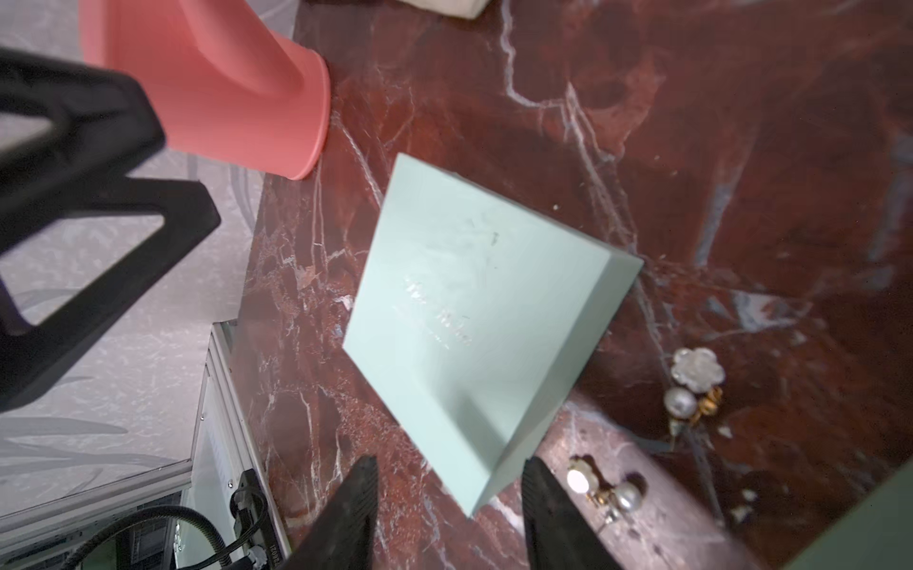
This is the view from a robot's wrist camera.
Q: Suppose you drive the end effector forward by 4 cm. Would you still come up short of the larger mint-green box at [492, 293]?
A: no
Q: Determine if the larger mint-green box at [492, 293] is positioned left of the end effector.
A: no
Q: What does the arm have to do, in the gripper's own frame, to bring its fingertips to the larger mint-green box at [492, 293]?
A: right by 1.4 cm, then up by 4.1 cm, then forward by 2.7 cm
